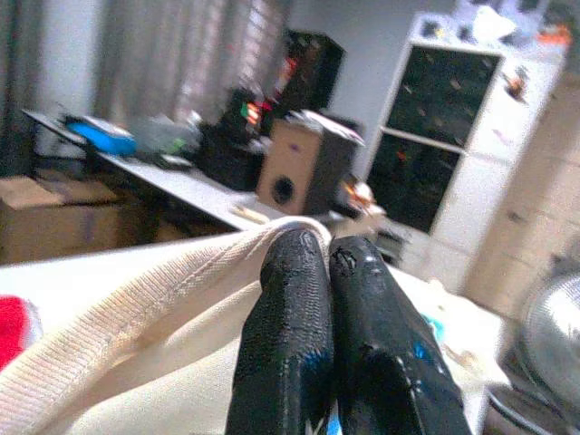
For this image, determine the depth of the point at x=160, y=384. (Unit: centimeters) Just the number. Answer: 10.6
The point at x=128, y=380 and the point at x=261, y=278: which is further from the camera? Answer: point at x=128, y=380
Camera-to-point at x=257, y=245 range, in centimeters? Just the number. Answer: 9.9
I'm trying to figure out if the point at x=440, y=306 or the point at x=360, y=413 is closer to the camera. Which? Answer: point at x=360, y=413
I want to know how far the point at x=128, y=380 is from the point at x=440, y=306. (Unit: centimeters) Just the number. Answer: 89.9
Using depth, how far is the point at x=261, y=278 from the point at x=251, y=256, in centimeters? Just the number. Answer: 2.2
